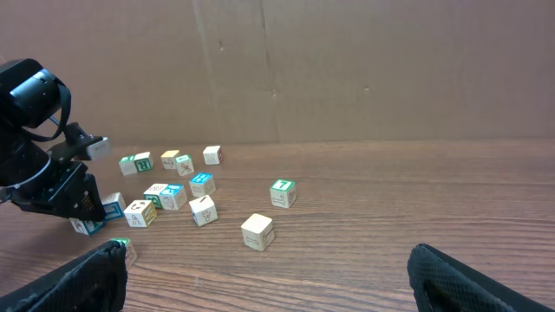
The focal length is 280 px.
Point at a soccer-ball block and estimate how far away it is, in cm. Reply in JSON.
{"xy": [282, 189], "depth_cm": 41.5}
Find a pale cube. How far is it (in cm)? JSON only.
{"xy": [257, 228], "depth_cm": 34.5}
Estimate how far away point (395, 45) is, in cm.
51.2
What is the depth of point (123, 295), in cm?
8.9
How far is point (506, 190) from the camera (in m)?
0.40
